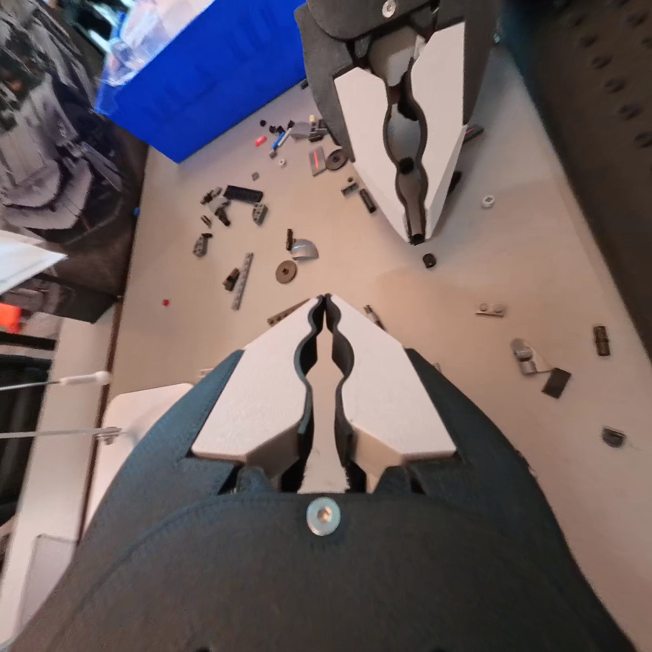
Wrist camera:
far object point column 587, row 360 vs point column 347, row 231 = point column 347, row 231
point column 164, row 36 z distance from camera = 11.4 in
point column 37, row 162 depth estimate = 13.3 in
